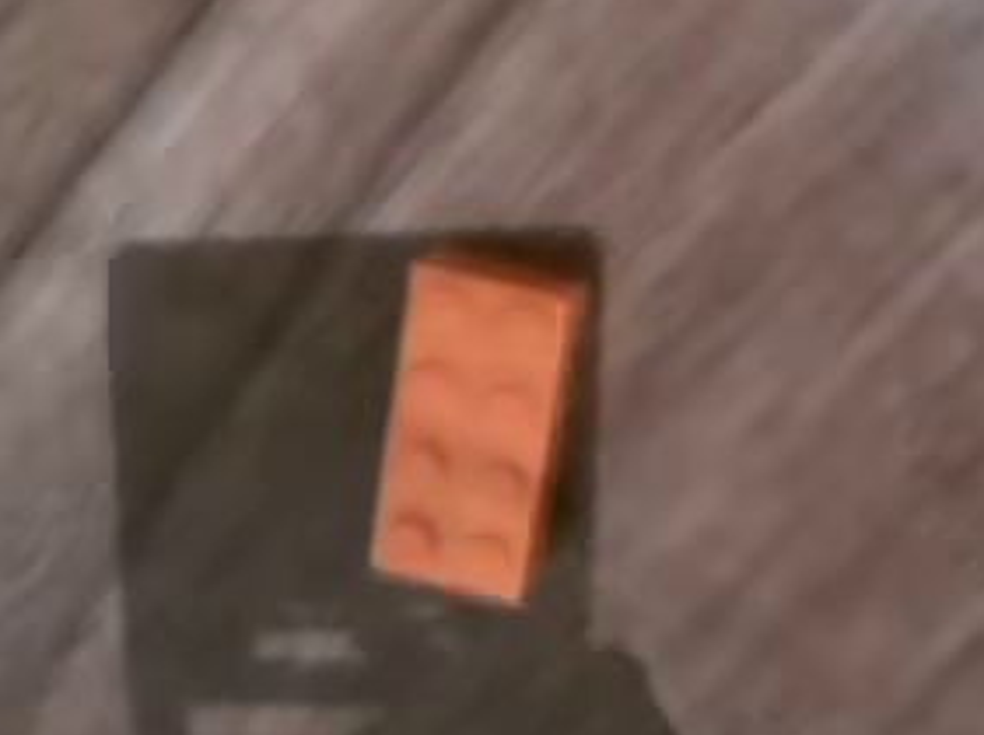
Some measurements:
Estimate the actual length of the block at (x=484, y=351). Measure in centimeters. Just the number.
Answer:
4
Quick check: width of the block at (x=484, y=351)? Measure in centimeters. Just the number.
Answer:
2
